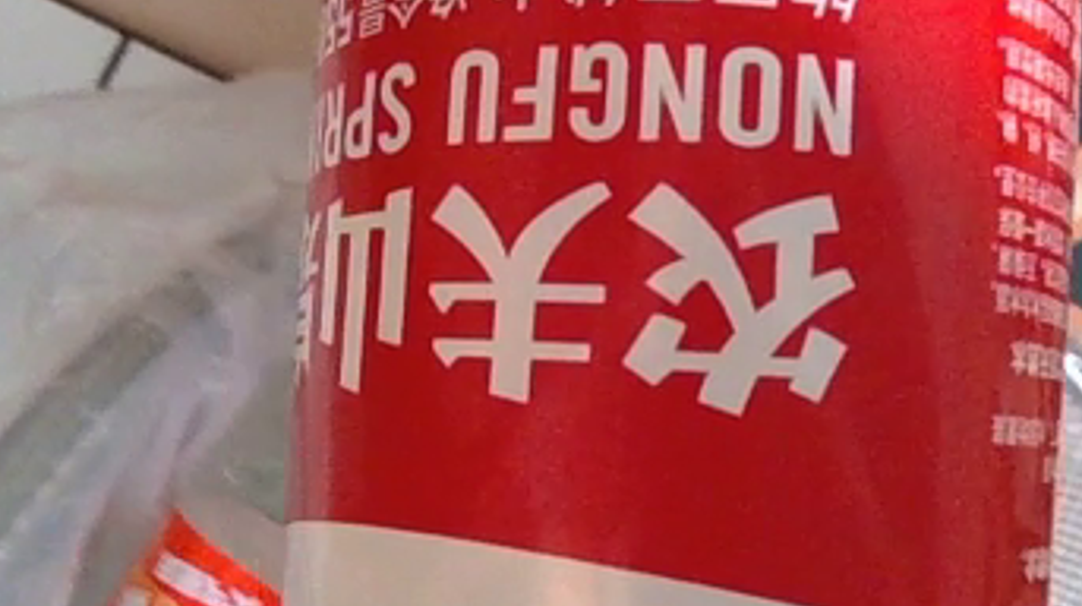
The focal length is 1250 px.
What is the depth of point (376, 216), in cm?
8.1
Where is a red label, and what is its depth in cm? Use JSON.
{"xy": [689, 235], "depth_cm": 7.4}
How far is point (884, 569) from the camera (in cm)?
7.5
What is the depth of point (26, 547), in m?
0.158
